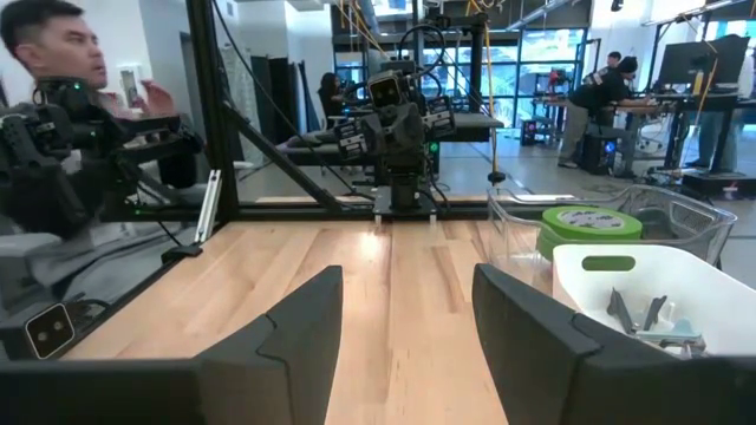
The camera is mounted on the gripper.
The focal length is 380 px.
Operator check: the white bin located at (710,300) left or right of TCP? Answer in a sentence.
To reach the white bin located at (710,300), the hand has to go right.
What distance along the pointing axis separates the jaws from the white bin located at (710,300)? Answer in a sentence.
The approach-axis offset between the TCP and the white bin located at (710,300) is 0.216 m.
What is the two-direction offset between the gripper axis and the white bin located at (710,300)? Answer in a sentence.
Move the gripper 0.310 m to the right and 0.148 m down.
